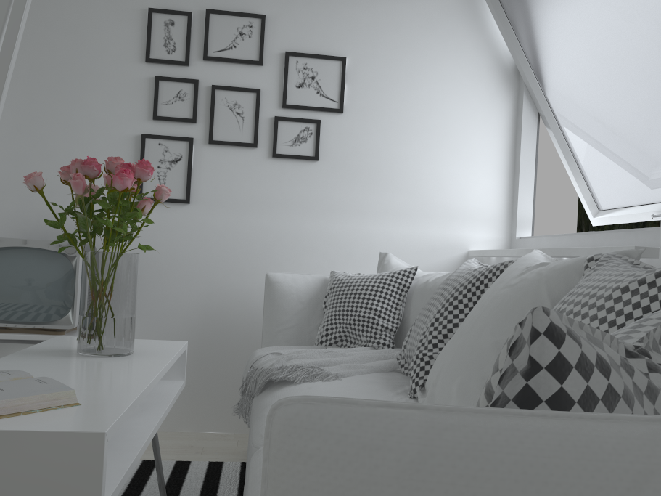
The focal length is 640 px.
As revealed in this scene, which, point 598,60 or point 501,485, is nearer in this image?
point 501,485

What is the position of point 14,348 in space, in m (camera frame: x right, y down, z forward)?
(-1.24, 0.39, 2.56)

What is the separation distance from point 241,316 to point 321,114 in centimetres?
103

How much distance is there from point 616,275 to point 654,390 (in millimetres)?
739

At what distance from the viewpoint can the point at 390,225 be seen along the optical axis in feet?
10.2

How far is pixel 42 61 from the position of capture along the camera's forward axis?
2.95m

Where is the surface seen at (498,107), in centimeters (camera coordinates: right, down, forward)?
(83, -69, 316)

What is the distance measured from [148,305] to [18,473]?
1.89 meters

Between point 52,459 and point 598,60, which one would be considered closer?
point 52,459

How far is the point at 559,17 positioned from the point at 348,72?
97 cm

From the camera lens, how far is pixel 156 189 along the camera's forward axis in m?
2.06

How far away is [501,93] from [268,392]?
197 cm

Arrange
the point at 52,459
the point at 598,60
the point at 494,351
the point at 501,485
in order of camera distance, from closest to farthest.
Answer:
the point at 501,485, the point at 52,459, the point at 494,351, the point at 598,60

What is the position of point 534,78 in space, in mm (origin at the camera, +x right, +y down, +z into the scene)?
(972, -809, 3051)

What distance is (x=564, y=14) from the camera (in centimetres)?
261

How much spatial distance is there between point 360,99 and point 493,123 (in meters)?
0.67

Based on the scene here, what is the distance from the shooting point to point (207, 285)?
301 centimetres

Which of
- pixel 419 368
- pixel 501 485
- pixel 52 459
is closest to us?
pixel 501 485

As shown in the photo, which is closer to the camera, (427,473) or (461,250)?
(427,473)

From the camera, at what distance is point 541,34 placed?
2835mm

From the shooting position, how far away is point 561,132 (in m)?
3.06

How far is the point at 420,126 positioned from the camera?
312 centimetres

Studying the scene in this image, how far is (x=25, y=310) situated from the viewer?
8.42 ft
